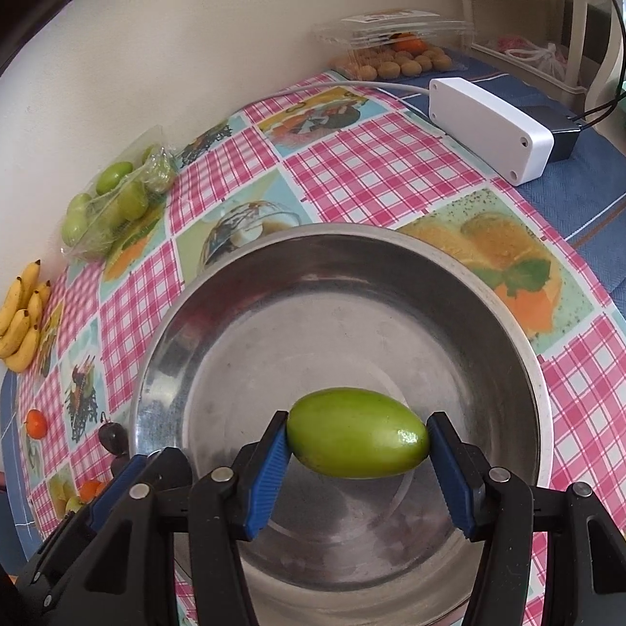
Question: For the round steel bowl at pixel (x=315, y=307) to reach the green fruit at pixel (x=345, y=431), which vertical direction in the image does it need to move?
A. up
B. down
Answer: B

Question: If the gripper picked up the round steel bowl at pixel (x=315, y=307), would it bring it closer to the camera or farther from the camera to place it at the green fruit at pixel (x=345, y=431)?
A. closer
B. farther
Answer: A

